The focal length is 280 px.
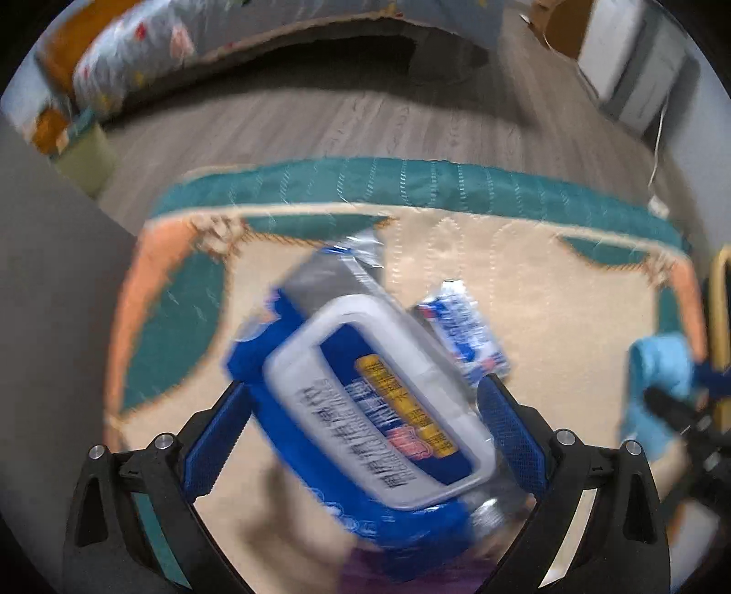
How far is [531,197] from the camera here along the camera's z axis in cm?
14.9

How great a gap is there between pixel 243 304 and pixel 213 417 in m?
0.087

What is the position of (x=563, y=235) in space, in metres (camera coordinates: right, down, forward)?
(0.125, -0.042, 0.143)

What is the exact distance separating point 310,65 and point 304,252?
88.6cm

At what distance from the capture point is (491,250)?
149 mm

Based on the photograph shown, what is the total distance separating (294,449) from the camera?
100 mm

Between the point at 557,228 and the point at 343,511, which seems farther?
the point at 557,228

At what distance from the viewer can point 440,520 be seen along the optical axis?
3.48 inches

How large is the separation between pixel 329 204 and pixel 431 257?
2.63 inches

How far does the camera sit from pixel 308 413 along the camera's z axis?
0.100 meters

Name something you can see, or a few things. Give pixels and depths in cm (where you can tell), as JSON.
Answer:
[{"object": "wipes pack", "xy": [366, 411], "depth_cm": 9.6}, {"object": "purple wrapper", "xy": [366, 571]}, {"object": "desk", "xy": [548, 311], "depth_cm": 13.8}, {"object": "blue mask", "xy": [658, 366]}, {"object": "small sachet", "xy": [471, 338], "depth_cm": 12.9}]

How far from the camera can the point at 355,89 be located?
57.3 cm

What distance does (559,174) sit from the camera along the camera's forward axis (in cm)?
44.9

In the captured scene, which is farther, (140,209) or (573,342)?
(140,209)

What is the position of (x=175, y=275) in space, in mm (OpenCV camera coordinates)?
(-130, -18, 160)

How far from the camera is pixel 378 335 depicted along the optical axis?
95 millimetres

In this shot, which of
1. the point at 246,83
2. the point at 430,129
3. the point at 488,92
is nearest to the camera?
the point at 430,129

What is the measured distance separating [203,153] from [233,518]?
74.3 cm
